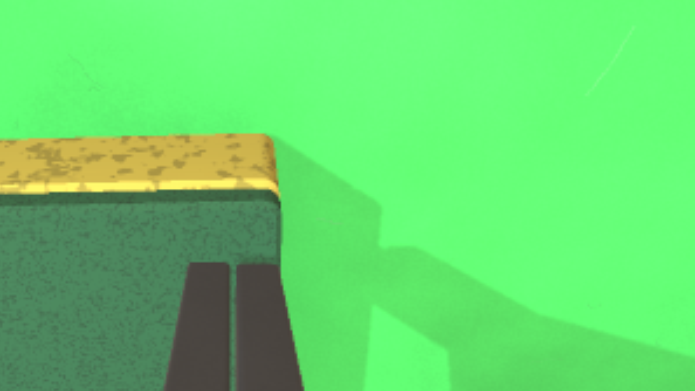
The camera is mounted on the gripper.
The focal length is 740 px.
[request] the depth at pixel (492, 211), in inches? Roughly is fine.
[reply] 7 in
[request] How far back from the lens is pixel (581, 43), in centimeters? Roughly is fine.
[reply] 15 cm
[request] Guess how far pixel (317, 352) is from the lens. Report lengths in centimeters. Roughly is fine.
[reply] 18 cm
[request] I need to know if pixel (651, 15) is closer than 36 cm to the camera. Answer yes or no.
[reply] Yes
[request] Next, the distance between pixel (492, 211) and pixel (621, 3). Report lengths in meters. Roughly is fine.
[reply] 0.05 m
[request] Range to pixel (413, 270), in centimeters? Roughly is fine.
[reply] 17 cm
